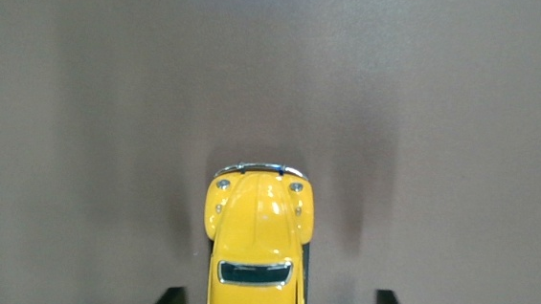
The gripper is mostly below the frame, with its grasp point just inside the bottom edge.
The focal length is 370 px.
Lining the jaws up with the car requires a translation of 1 cm to the left and 5 cm up.
